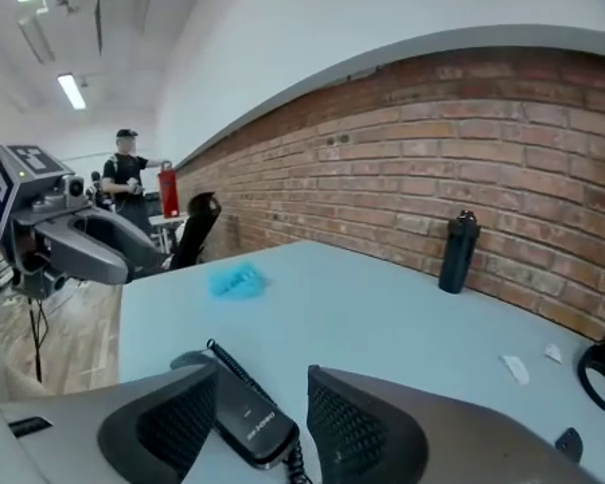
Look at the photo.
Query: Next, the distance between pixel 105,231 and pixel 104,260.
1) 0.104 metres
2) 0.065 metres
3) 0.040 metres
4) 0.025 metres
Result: 1
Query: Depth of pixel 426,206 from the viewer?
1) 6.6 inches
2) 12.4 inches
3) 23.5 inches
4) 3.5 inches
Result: 3
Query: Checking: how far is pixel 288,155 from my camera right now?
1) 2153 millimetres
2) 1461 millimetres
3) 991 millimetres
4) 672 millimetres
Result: 3
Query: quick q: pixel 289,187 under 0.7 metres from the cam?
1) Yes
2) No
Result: 2
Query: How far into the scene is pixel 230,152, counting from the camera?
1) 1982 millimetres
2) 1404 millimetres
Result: 2
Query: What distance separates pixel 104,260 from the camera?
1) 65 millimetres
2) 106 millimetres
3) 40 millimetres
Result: 2
